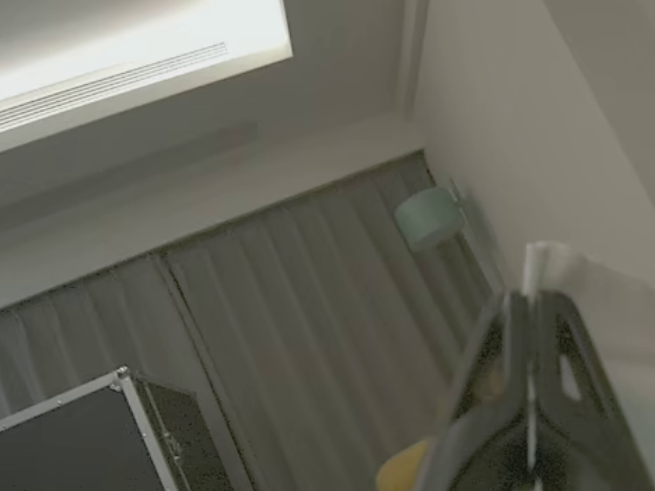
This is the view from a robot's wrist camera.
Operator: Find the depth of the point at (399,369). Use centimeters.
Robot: ~343.8cm
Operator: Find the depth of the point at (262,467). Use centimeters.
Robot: ~333.8cm
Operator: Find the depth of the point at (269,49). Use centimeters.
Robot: ~301.0cm
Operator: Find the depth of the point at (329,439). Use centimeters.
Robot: ~335.6cm
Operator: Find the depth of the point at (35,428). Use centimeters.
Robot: ~231.2cm
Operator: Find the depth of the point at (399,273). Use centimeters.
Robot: ~358.5cm
